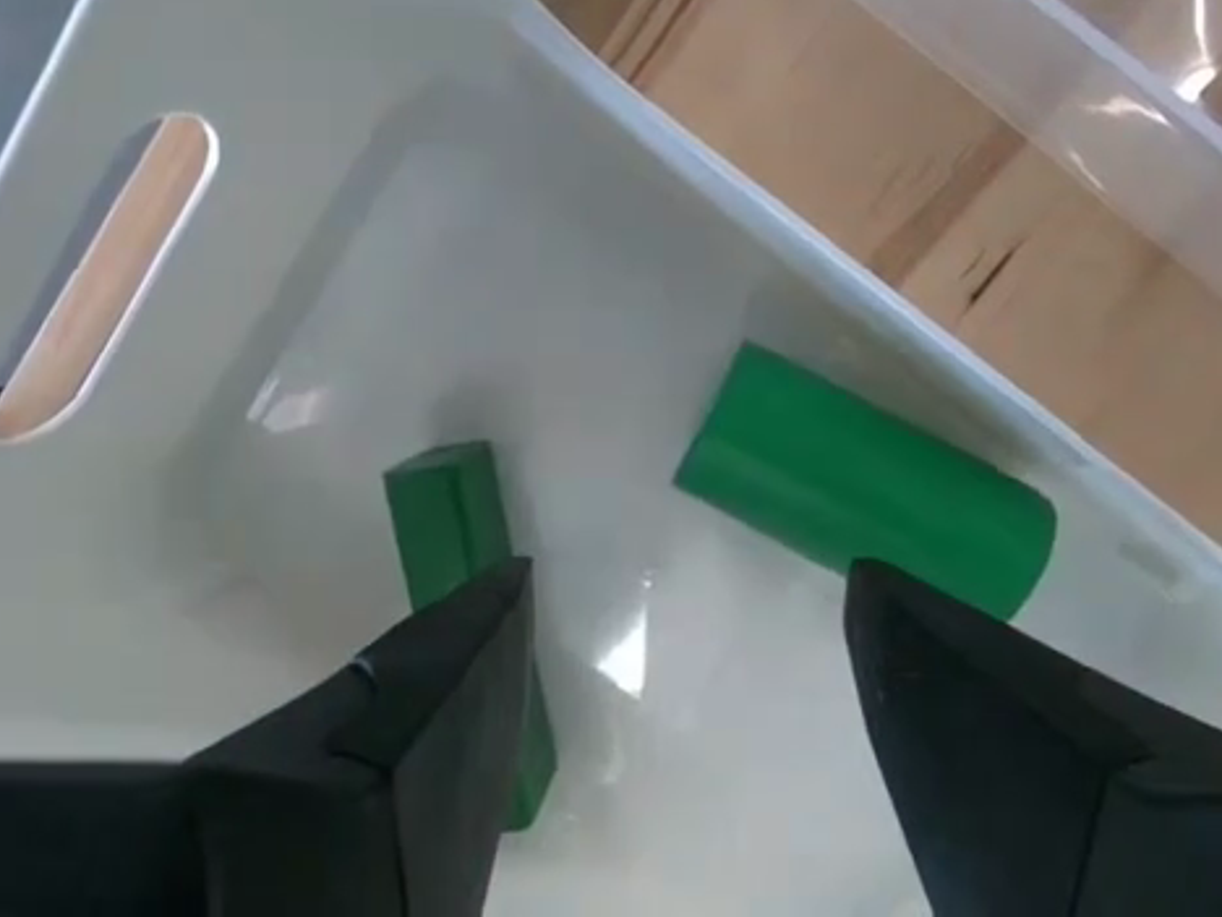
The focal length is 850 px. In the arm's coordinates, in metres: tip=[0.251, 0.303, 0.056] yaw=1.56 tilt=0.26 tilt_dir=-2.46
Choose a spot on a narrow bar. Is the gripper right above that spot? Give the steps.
Narrow bar: pixel (450, 542)
Where the gripper would land: (723, 529)
Error right in the picture ≈ -0.051 m
Error up in the picture ≈ -0.005 m
Picture right, in the arm's axes = (cos(yaw), sin(yaw)) = (cos(1.56), sin(1.56)) = (0.011, 1.000)
Picture up, in the arm's axes = (-sin(yaw), cos(yaw)) = (-1.000, 0.011)
Move = error right · picture right + error up · picture up = -0.051 · (0.011, 1.000) + (-0.005) · (-1.000, 0.011) = (0.004, -0.051) m
Goal = tip + move = (0.251, 0.303) + (0.004, -0.051) = (0.255, 0.252) m
Distance to move = √(0.004² + (-0.051)²) = 0.051 m
Lined up (within 0.02 m)? 0.051 ≥ 0.02, so no
